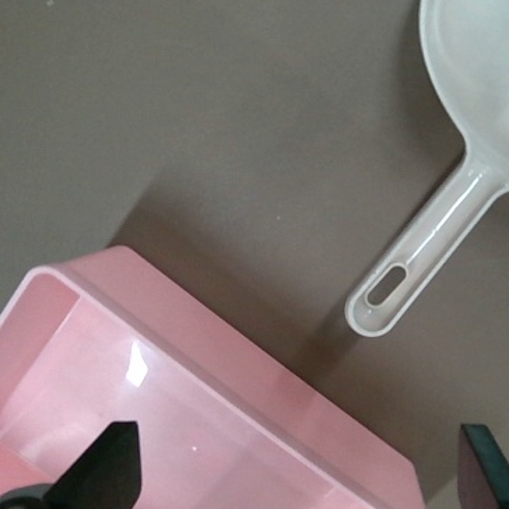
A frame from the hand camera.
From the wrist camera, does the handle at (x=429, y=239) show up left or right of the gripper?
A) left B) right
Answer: B) right
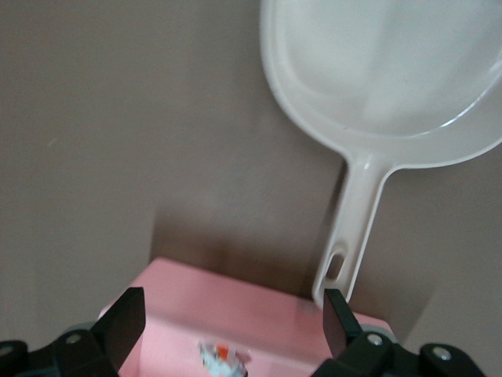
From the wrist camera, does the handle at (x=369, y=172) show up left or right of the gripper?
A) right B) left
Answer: A) right
